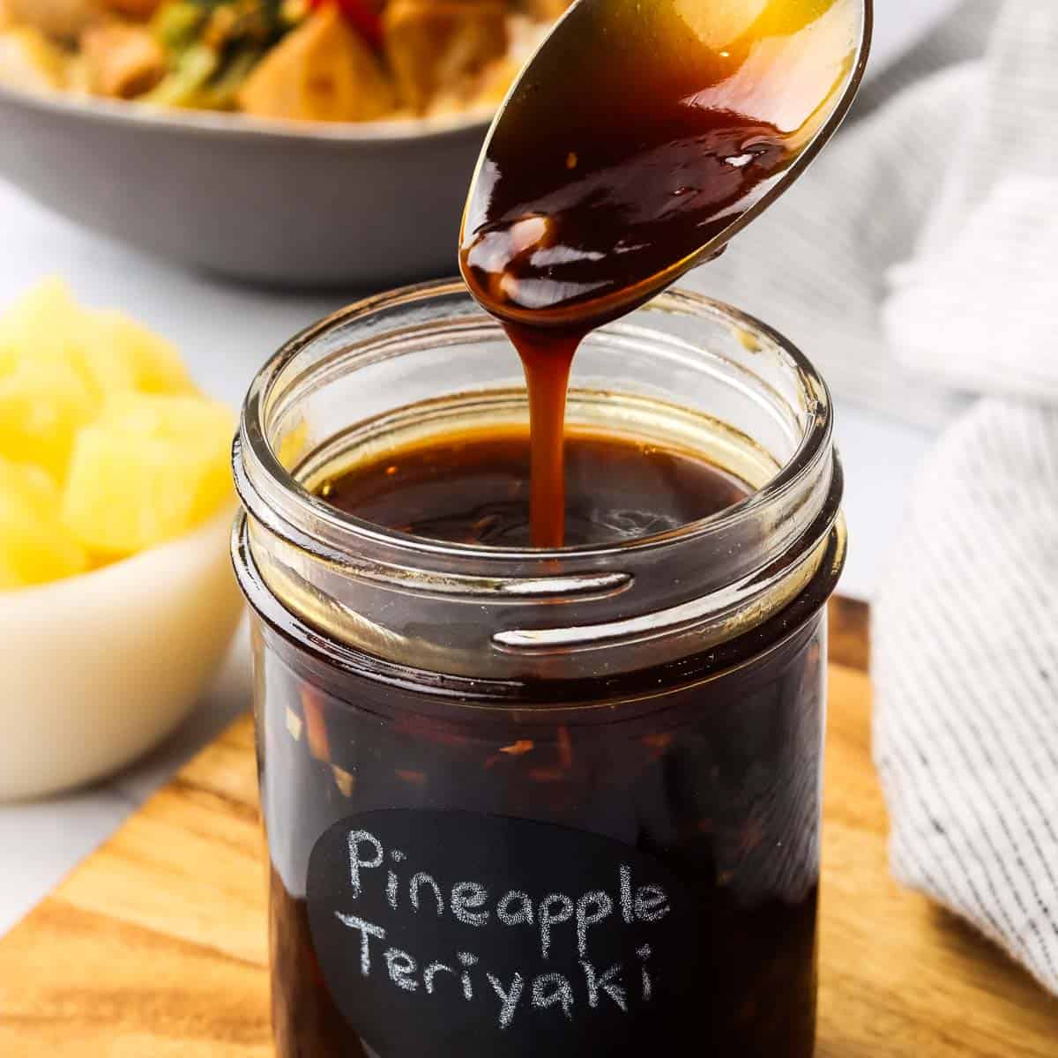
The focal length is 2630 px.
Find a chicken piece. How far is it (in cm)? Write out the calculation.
Location: (122, 60)
Edges: (80, 46), (164, 75)
Size in pixels = √((164 − 80)² + (75 − 46)²) = 89 px
Physical size ≈ 2.0 cm
Depth = focal length × physical size / size in pixels = 2630 × 2.0 / 89 = 59.1 cm
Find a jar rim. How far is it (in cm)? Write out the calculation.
Location: (369, 533)
Edges: (234, 453), (830, 432)
Size in pixels = √((830 − 234)² + (453 − 432)²) = 596 px
Physical size ≈ 6.8 cm
Depth = focal length × physical size / size in pixels = 2630 × 6.8 / 596 = 30.0 cm
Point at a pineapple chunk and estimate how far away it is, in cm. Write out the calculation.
Location: (147, 472)
Edges: (75, 531), (226, 408)
Size in pixels = √((226 − 75)² + (531 − 408)²) = 195 px
Physical size ≈ 3.0 cm
Depth = focal length × physical size / size in pixels = 2630 × 3.0 / 195 = 40.5 cm
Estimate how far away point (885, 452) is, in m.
0.533
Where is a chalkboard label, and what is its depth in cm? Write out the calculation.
Location: (502, 936)
Edges: (308, 905), (698, 974)
Size in pixels = √((698 − 308)² + (974 − 905)²) = 396 px
Physical size ≈ 4.6 cm
Depth = focal length × physical size / size in pixels = 2630 × 4.6 / 396 = 30.6 cm
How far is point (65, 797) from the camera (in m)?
0.428
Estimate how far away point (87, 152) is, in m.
0.537
